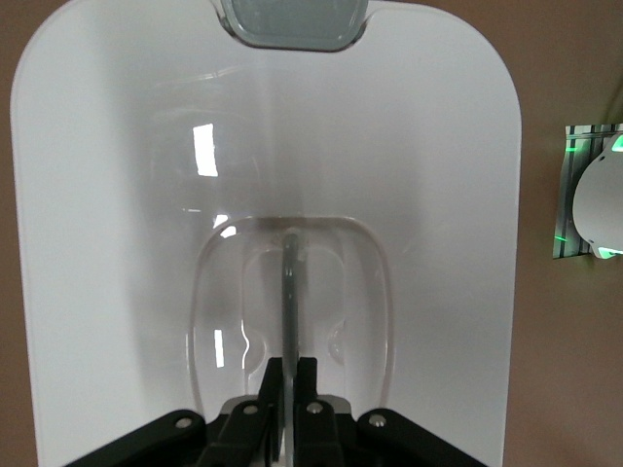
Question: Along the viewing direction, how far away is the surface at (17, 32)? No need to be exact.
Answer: Close to 12 in.

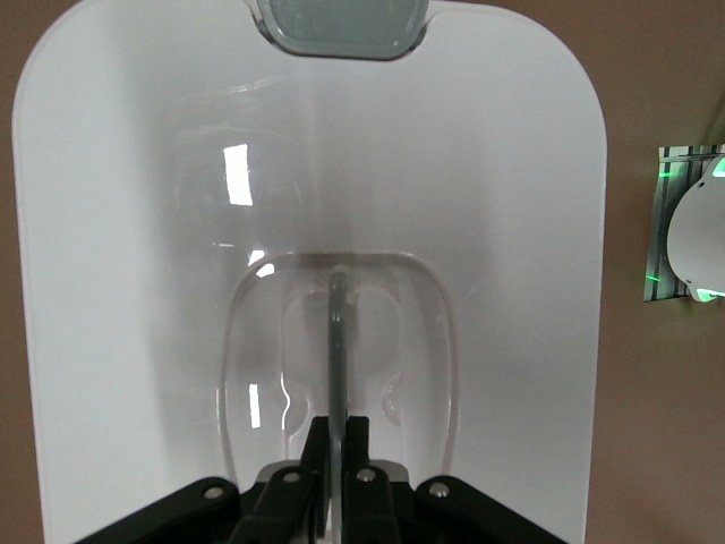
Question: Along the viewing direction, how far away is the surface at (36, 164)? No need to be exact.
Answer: Close to 7 in.

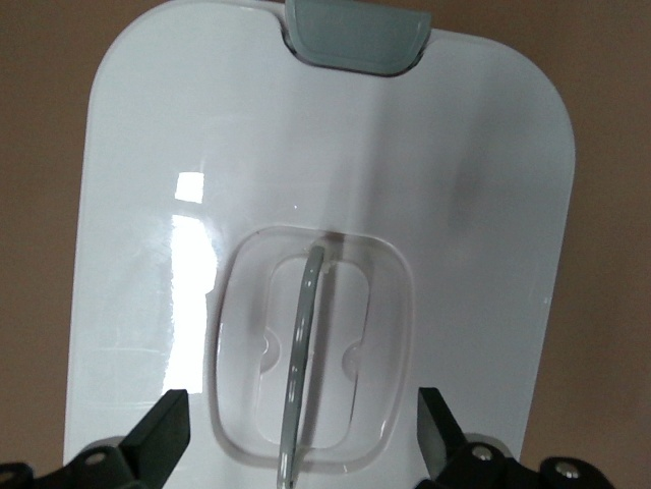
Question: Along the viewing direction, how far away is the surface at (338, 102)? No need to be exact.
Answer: Close to 7 in.

